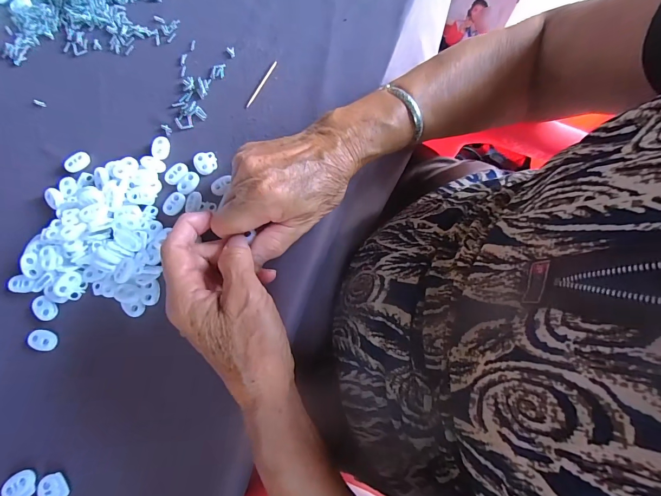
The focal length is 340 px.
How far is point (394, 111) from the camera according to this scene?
0.276 metres

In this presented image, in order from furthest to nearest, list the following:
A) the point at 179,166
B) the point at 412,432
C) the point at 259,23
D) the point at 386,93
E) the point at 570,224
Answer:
the point at 259,23, the point at 179,166, the point at 386,93, the point at 412,432, the point at 570,224

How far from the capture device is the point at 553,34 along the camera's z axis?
27.8 centimetres

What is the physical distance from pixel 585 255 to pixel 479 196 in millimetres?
140

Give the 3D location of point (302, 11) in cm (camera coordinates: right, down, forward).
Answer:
(-3.0, -25.2, 36.4)

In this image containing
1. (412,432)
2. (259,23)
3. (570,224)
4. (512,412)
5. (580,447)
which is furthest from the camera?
(259,23)

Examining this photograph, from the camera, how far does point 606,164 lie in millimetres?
184

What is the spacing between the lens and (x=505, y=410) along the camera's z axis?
0.545 feet

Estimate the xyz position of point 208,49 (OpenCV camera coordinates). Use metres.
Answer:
(-0.127, -0.208, 0.357)

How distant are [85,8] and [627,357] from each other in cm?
53.6

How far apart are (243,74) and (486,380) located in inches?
13.50

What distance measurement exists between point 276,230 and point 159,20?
11.80 inches

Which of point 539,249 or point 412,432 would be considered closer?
point 539,249

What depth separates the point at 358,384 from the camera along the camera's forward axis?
0.290m

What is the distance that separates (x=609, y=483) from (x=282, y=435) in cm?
15.4

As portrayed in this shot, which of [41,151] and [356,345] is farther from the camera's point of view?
[41,151]

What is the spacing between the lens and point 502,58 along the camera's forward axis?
0.937ft

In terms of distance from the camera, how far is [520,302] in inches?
7.39

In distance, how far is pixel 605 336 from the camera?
14.4 centimetres

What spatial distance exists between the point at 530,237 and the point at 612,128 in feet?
0.263

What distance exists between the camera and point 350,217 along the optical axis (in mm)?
349

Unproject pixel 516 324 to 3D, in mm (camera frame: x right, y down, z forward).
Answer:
(99, 41, 183)
